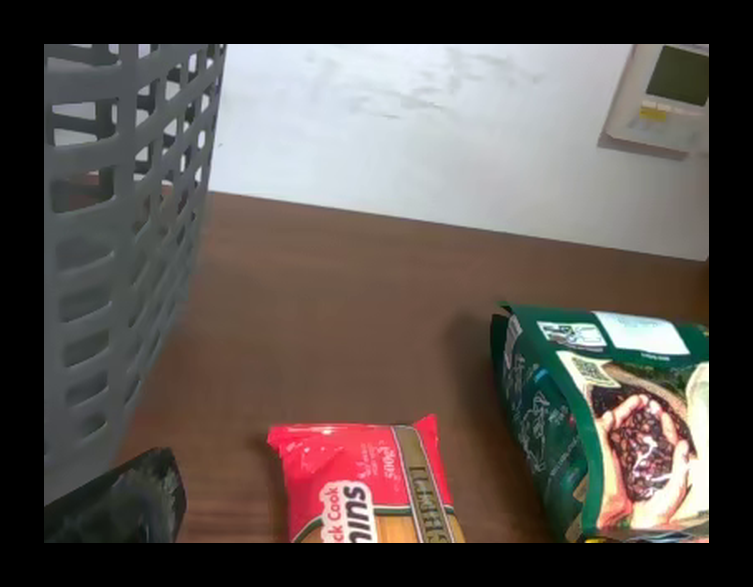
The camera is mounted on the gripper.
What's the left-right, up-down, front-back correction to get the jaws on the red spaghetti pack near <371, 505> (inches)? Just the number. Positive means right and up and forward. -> -1, -5, 4
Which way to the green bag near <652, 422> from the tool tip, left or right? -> right
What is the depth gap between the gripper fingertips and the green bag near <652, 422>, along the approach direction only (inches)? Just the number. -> 7
